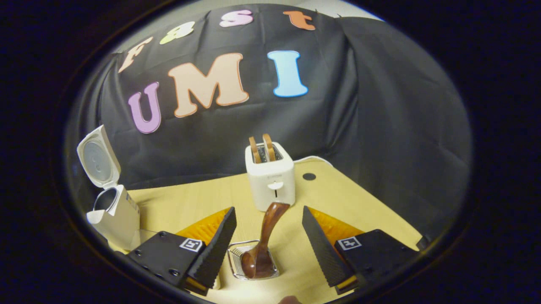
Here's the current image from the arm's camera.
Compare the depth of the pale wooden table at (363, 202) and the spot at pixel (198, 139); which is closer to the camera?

the pale wooden table at (363, 202)

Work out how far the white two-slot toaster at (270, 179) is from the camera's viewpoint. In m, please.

0.324 meters

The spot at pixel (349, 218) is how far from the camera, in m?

0.308 meters

